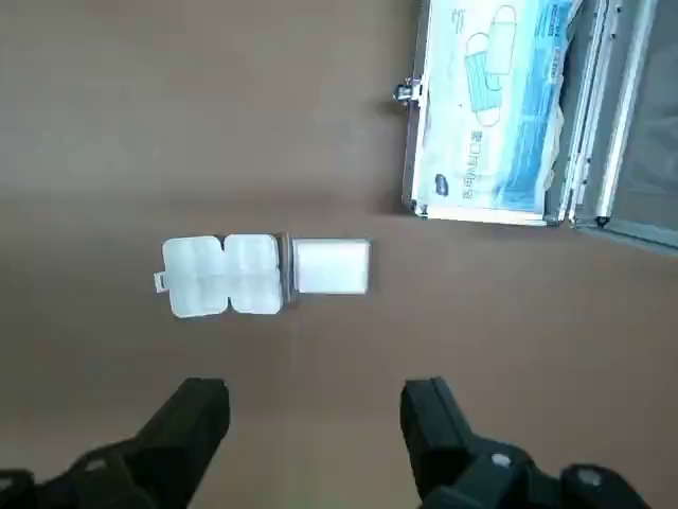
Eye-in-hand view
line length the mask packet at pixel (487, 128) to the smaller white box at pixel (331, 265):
25 cm.
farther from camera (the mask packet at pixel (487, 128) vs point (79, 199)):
Point (79, 199).
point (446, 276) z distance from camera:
56 cm.
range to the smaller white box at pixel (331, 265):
54 cm.
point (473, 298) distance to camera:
56 cm.
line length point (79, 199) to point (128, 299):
15 cm.
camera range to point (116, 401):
62 cm.
